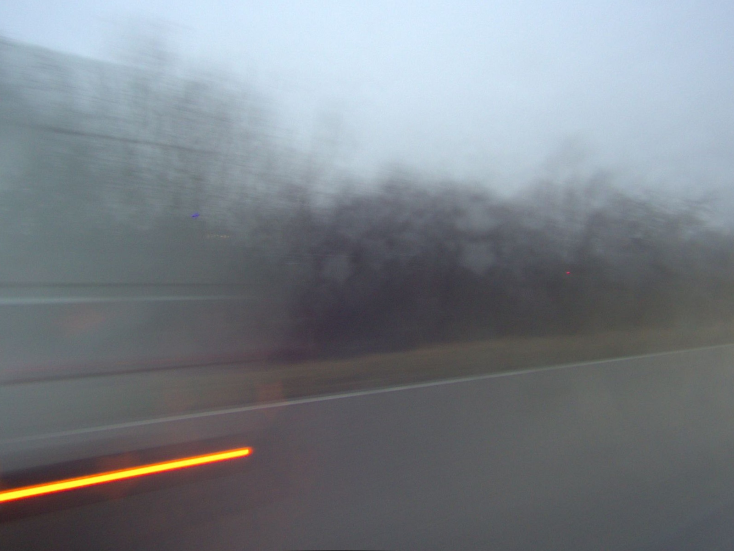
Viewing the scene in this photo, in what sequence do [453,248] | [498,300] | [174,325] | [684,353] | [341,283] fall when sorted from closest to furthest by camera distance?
[174,325] → [341,283] → [684,353] → [498,300] → [453,248]

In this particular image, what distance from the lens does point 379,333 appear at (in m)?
2.60

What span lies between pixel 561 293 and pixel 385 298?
49.4 ft

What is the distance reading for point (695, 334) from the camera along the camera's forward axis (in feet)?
43.8

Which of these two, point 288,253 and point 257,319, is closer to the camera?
point 257,319

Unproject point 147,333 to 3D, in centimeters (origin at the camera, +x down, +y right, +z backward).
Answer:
(25, -98, -195)

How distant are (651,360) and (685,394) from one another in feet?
9.13

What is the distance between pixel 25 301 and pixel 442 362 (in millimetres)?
7178

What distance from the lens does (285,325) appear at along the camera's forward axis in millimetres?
2317

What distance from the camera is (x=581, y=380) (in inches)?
272

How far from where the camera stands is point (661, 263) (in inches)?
831

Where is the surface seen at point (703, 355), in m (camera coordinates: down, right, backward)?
(1.55, 6.75, -9.49)

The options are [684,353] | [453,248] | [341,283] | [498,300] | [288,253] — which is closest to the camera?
[288,253]

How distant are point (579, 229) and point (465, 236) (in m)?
7.03

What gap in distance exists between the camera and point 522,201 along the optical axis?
54.9 feet

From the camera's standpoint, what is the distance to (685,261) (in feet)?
72.4

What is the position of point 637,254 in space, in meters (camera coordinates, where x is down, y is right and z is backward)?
(-0.88, 11.47, -19.92)

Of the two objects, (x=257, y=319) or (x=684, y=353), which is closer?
(x=257, y=319)

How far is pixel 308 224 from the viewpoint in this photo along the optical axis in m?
2.46

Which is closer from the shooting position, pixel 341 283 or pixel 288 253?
pixel 288 253

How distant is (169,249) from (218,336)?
17.7 inches

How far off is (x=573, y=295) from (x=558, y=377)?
11548mm

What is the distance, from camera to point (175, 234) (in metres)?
2.05
